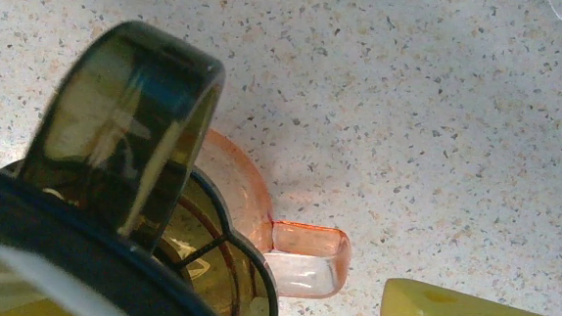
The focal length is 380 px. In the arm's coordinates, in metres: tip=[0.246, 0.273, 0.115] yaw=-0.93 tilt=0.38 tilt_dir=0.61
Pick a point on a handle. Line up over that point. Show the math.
Handle: pixel (308, 259)
Spot straight below the gripper: (255, 278)
Gap right in the picture ≈ 0.018 m
Gap up in the picture ≈ -0.003 m
Picture right, in the arm's axes = (cos(yaw), sin(yaw)) = (cos(-0.93), sin(-0.93)) = (0.598, -0.802)
Picture up, in the arm's axes = (-sin(yaw), cos(yaw)) = (0.802, 0.598)
Move = gap right · picture right + gap up · picture up = 0.018 · (0.598, -0.802) + (-0.003) · (0.802, 0.598) = (0.008, -0.016) m
Target = tip + move = (0.246, 0.273) + (0.008, -0.016) = (0.254, 0.257) m
Distance to move = √(0.008² + (-0.016)²) = 0.018 m
Lined up before moving (within 0.02 m)? 0.018 < 0.02, so yes
